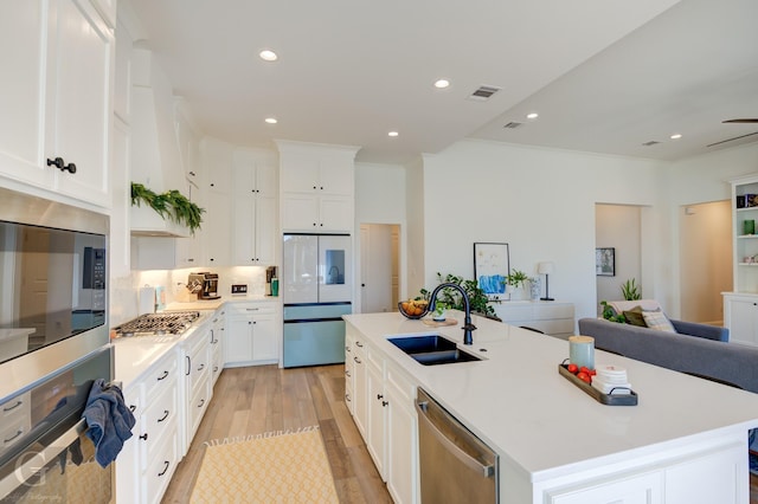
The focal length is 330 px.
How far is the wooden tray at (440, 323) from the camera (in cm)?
272.3
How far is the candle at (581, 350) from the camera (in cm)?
150.3
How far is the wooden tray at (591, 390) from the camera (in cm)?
122.9
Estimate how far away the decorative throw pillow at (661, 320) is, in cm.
357.8
